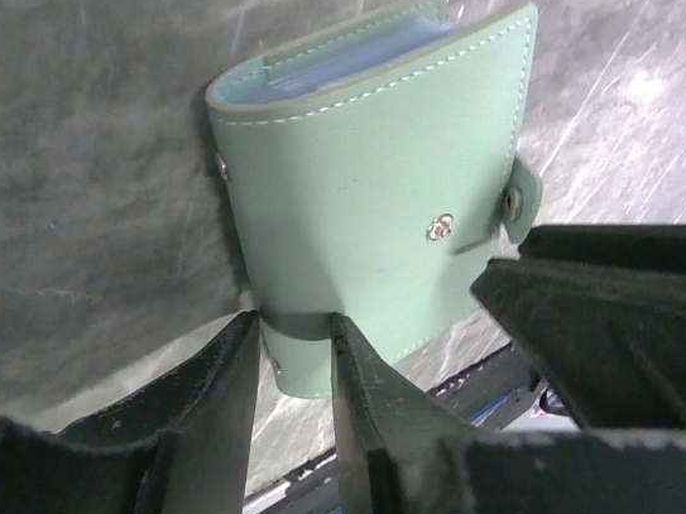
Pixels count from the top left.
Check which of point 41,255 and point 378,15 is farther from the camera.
point 378,15
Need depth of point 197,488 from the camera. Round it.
7 centimeters
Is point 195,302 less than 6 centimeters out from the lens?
no
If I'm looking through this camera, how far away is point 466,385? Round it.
36 centimeters
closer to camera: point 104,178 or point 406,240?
point 104,178
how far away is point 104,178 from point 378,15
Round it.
8 centimeters
